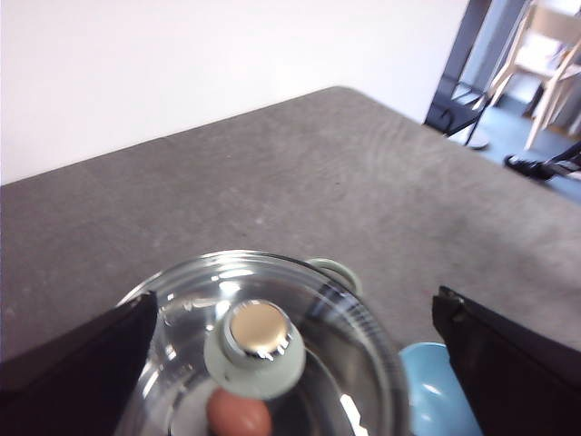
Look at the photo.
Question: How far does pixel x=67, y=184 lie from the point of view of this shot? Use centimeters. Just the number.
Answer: 63.7

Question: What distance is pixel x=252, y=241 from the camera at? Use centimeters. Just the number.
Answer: 60.6

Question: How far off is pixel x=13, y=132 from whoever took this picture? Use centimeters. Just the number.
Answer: 58.9

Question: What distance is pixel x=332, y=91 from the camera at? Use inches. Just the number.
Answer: 41.3

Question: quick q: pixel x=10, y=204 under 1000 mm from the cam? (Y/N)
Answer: Y

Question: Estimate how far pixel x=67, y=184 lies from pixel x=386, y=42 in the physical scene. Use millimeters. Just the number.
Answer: 901

